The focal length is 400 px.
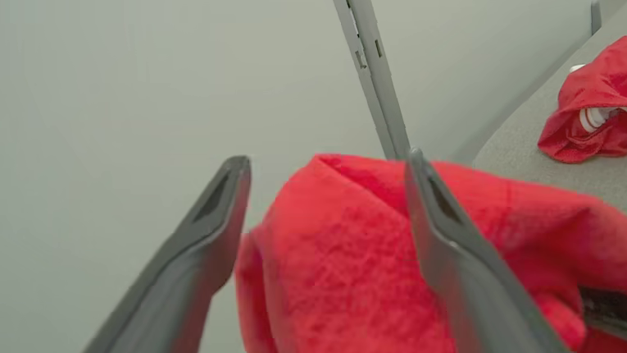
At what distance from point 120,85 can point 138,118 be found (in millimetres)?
48

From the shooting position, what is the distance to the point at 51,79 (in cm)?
45.9

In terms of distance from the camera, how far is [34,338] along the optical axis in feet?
1.73

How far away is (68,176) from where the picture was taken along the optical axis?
501mm

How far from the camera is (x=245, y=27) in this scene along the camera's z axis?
592mm

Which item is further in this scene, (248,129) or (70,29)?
(248,129)

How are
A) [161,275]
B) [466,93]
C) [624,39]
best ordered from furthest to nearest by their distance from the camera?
[466,93], [624,39], [161,275]

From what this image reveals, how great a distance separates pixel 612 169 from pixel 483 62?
560 mm

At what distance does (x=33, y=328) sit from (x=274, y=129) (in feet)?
1.43

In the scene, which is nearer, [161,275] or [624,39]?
[161,275]

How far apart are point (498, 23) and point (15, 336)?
3.671 ft

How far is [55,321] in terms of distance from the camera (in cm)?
53.9

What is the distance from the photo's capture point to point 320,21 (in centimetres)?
67.1

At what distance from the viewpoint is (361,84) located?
2.493 ft

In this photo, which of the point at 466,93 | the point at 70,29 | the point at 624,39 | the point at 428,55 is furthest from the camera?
the point at 466,93

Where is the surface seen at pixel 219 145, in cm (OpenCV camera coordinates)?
(-14.5, -4.8, 61.7)

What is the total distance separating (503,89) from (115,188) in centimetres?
95.5

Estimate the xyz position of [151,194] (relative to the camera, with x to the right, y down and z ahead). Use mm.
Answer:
(-230, 26, 572)

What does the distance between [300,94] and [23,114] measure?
1.297ft

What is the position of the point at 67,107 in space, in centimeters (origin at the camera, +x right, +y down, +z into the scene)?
(-30.0, -8.3, 47.9)

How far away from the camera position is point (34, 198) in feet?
1.59

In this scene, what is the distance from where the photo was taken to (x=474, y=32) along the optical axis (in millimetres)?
917

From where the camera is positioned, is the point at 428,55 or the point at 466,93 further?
the point at 466,93
